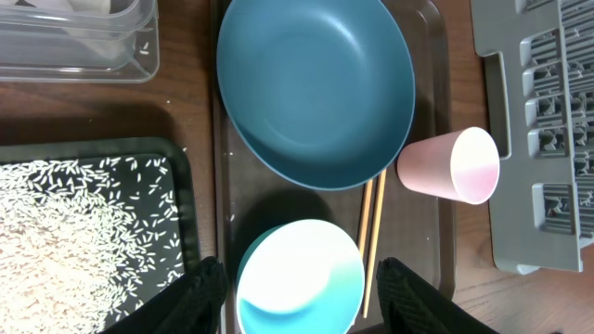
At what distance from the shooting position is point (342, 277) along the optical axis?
0.291 meters

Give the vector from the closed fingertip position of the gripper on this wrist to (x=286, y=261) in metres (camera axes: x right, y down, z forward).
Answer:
(-0.011, 0.056, 0.194)

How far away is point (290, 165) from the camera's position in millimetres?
282

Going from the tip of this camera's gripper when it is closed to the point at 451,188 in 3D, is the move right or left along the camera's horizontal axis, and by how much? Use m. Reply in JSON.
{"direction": "right", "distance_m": 0.147}

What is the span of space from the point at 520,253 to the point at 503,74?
0.248m

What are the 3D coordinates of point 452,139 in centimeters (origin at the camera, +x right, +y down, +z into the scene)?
(14.9, -2.7, 29.1)

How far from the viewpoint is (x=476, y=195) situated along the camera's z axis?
0.302 metres

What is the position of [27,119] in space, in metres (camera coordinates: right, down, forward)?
(-0.192, -0.034, 0.211)

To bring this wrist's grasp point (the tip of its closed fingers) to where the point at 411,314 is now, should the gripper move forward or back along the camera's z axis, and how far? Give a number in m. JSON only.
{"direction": "back", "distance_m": 0.025}

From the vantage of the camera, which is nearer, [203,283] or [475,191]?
[203,283]

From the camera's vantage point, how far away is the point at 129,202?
235 millimetres

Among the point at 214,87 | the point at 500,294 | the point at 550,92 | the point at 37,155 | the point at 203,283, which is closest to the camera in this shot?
the point at 203,283

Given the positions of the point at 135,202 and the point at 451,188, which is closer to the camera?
the point at 135,202

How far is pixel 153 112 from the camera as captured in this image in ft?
0.810

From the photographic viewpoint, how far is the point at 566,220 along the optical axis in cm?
36.8

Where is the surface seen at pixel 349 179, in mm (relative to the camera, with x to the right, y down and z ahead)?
(47, 11, 282)

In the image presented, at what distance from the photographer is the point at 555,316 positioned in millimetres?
522

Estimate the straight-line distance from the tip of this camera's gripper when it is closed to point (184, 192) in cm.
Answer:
18.3

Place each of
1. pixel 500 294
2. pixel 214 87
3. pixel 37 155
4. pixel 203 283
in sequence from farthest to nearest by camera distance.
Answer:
pixel 500 294 > pixel 214 87 > pixel 37 155 > pixel 203 283

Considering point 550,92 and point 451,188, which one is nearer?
point 451,188

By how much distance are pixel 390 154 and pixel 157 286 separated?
0.781 ft

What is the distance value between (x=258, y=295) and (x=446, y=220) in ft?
0.850

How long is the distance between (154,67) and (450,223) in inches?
14.79

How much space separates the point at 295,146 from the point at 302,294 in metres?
0.147

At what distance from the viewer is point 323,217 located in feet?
1.031

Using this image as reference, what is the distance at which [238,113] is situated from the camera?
262 mm

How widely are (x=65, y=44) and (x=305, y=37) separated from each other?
0.203 metres
